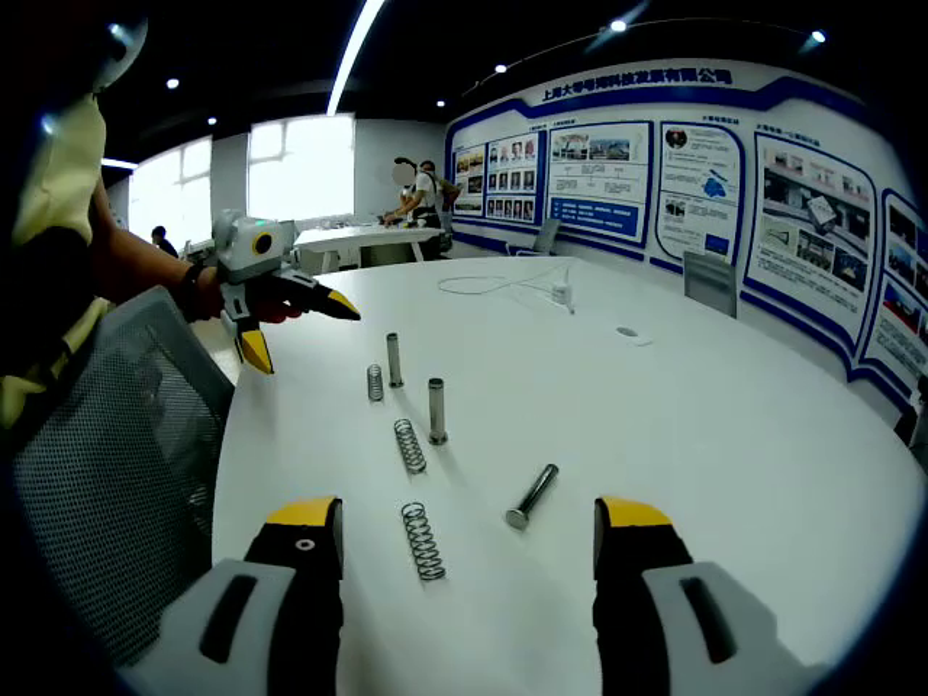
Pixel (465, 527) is 0.0 centimetres above the table.
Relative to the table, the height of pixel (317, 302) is 8.1 centimetres.
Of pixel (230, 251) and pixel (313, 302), pixel (313, 302) is lower.
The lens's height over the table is 18.0 centimetres.
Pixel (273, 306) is 8.2 centimetres above the table.
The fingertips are 6.7 centimetres off the table.
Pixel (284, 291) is 9.9 centimetres above the table.
